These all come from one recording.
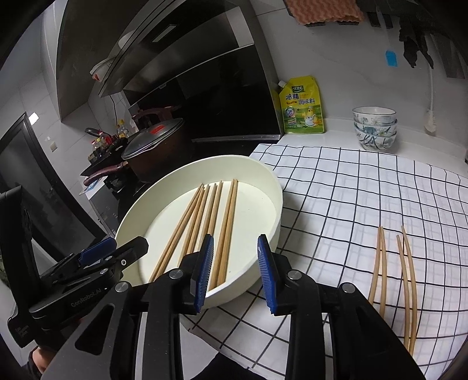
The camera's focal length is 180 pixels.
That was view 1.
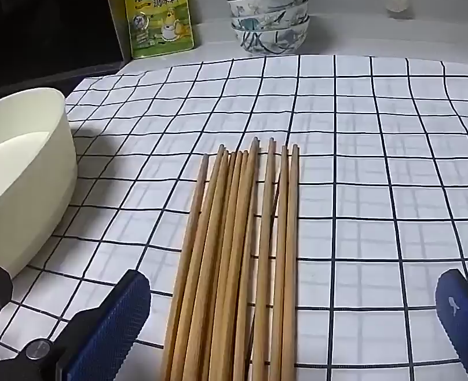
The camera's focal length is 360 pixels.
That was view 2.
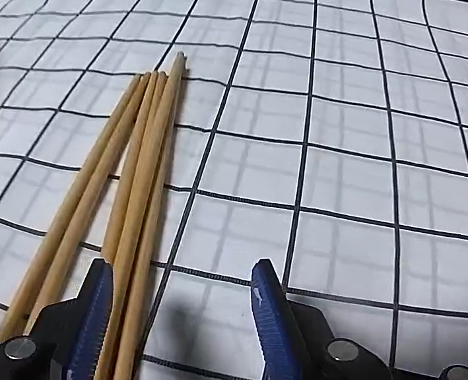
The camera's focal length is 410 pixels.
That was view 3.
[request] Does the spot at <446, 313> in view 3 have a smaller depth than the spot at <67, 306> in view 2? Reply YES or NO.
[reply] YES
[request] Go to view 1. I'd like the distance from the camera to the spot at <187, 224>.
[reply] 31.8 centimetres
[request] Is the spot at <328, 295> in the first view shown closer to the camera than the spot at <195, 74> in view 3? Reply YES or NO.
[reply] YES
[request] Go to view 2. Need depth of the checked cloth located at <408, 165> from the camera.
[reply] 29.3 centimetres
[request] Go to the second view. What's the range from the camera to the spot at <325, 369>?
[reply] 18.0 centimetres
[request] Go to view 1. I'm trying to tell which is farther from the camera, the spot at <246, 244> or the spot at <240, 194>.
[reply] The spot at <240, 194>
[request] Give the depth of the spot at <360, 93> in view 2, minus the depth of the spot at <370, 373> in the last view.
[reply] 32.6 centimetres
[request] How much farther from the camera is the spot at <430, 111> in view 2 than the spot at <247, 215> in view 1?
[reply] 5.8 centimetres
